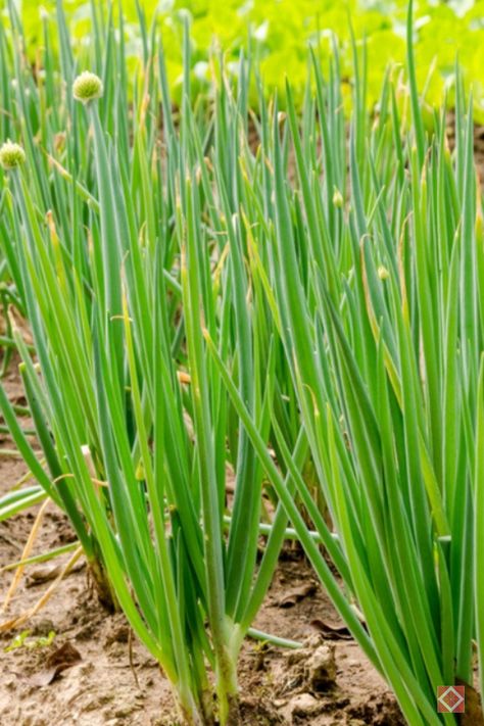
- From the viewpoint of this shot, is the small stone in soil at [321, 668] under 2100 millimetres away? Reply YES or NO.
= YES.
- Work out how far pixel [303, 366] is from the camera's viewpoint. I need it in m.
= 1.203
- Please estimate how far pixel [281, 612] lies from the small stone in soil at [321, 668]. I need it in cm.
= 17.8
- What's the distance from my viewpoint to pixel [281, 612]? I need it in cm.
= 150.6
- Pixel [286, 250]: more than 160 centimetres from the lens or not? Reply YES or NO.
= NO.
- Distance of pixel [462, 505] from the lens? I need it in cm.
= 116.8
